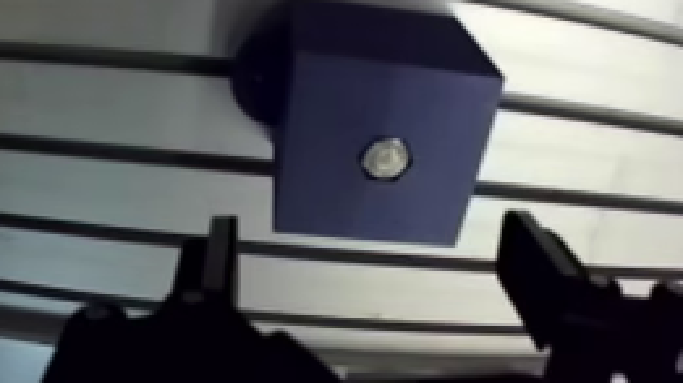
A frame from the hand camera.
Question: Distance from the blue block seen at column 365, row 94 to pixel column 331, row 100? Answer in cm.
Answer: 1.2cm

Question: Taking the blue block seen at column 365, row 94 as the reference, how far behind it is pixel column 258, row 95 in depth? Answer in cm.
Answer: 5.5cm

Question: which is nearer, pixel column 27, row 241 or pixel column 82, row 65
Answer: Pixel column 82, row 65

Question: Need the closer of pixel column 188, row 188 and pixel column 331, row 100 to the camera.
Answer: Pixel column 331, row 100

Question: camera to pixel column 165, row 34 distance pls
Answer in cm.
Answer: 27.3cm

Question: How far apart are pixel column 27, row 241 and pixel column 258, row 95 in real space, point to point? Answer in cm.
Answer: 16.1cm

